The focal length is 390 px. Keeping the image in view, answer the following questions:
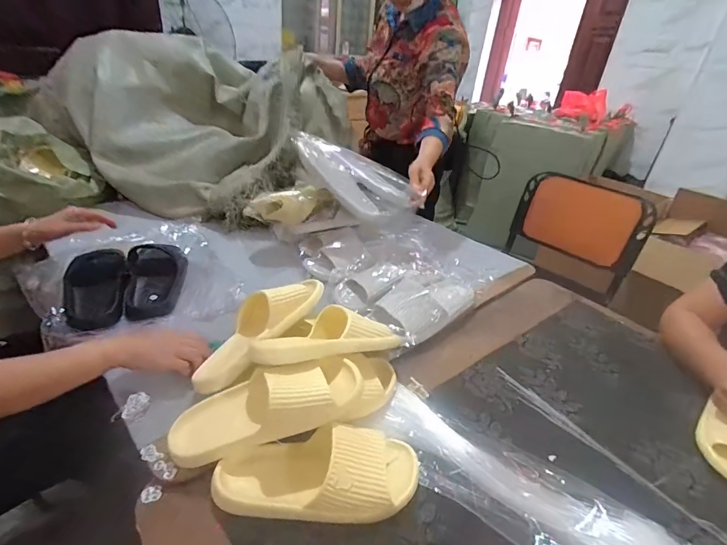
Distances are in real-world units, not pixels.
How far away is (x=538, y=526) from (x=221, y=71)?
4.610ft

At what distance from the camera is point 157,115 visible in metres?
1.119

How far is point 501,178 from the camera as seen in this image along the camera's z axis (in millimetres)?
2639

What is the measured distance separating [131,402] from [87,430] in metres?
0.380

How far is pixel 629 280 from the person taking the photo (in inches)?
77.50

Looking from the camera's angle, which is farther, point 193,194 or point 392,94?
point 392,94

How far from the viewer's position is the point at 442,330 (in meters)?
0.771

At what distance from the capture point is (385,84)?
1.207m

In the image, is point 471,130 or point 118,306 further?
point 471,130

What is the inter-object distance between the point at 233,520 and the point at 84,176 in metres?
0.974

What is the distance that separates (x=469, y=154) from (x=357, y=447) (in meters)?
2.540

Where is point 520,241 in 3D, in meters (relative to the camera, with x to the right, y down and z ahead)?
(0.931, -0.182, 2.327)

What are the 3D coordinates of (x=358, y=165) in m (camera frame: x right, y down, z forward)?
(-0.011, -0.258, 0.948)

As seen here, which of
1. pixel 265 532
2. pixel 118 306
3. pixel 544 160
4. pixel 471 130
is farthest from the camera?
pixel 471 130

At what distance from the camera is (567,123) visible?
2.393m

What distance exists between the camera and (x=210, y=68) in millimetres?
1221

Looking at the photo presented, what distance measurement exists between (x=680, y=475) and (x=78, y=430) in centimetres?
105.8

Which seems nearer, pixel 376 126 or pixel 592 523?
pixel 592 523

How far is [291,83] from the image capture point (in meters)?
1.208

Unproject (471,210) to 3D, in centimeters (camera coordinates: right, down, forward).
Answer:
(74.8, -42.8, 270.1)

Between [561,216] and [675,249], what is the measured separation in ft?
2.312

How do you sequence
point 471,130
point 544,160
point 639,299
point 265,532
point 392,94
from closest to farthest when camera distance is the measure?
point 265,532
point 392,94
point 639,299
point 544,160
point 471,130

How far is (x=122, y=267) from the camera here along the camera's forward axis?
2.574 feet
